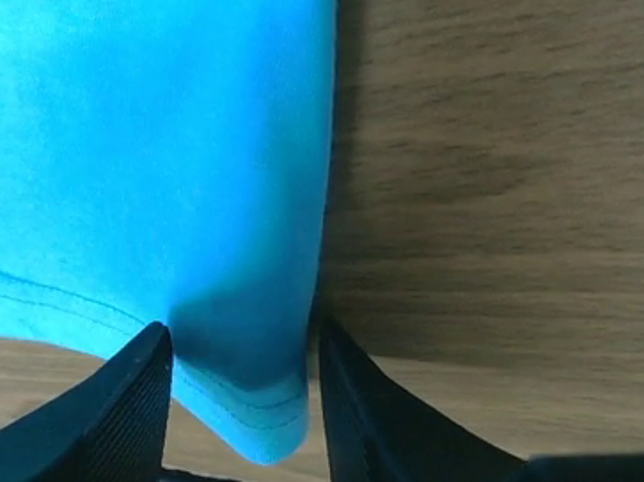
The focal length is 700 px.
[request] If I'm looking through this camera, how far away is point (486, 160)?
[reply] Around 0.109 m.
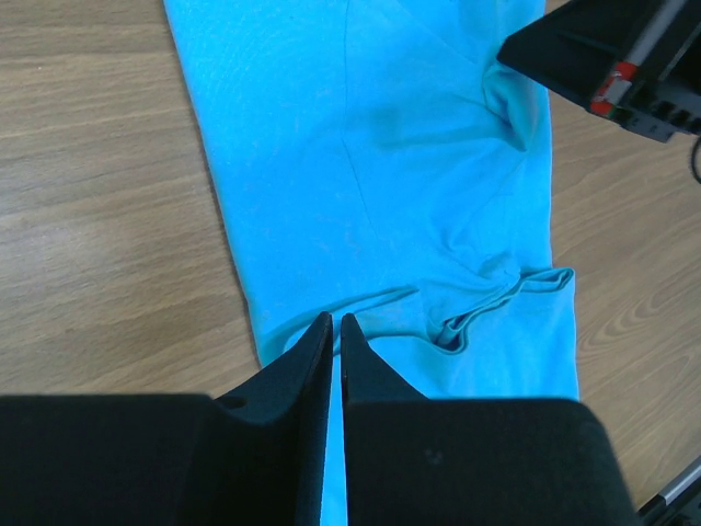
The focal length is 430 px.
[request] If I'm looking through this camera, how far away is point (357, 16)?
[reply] Around 0.222 m.
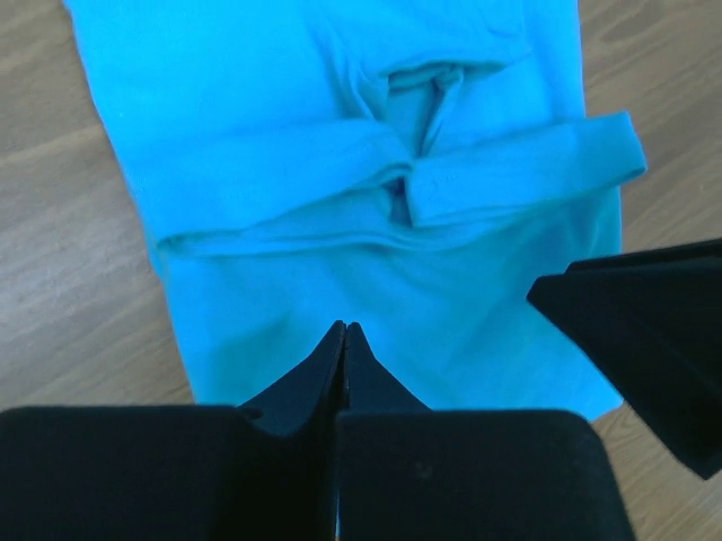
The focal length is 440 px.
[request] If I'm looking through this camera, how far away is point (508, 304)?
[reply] Around 0.212 m.
